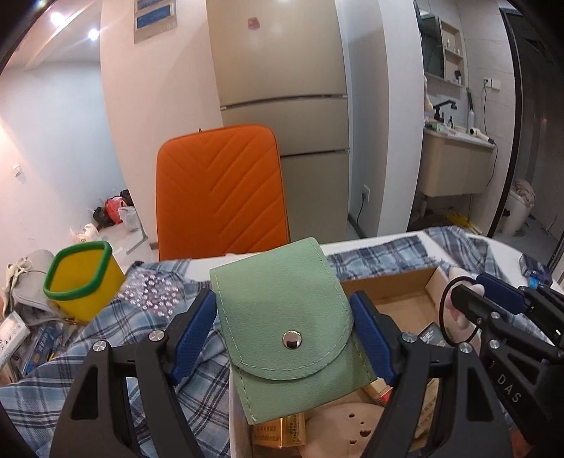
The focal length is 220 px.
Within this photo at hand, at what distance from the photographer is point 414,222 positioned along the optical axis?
1.562m

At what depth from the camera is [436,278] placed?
0.214m

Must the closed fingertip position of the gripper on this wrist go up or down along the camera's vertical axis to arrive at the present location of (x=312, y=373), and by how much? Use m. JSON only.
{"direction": "down", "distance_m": 0.029}

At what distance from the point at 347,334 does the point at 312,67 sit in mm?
891

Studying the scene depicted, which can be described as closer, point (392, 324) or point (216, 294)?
point (392, 324)

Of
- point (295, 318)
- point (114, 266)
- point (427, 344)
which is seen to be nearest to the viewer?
point (427, 344)

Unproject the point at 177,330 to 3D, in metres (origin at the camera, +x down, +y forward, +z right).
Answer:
(0.039, 0.074, -0.042)

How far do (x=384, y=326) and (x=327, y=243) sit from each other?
108.3cm

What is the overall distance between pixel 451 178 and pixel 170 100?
1.844 meters

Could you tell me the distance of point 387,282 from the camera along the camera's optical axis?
0.221m

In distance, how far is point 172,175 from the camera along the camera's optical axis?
49.4 centimetres

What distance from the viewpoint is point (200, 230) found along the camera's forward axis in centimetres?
54.4

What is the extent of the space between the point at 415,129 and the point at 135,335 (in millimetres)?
1284

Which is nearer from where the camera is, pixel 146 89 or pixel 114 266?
pixel 114 266

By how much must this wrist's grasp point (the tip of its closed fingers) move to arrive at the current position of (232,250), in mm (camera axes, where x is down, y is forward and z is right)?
(5, 427, -126)

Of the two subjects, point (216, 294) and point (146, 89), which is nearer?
point (216, 294)

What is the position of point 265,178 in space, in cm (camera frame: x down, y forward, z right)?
(-12.2, 45.1, -3.2)

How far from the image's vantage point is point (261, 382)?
8.6 cm

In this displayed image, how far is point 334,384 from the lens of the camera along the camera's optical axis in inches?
3.28

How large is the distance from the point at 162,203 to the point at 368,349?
0.588 metres

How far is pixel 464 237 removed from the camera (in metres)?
0.282

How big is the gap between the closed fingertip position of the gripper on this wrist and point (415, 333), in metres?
0.180

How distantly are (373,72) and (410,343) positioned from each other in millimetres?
1243

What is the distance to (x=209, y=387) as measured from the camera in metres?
0.171

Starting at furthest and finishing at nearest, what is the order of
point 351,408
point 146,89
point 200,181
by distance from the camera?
point 146,89 → point 200,181 → point 351,408

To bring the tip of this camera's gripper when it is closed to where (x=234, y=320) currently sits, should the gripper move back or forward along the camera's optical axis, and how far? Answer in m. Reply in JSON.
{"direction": "back", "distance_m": 0.028}

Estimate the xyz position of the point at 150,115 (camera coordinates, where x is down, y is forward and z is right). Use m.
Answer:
(-0.775, 1.059, -0.845)
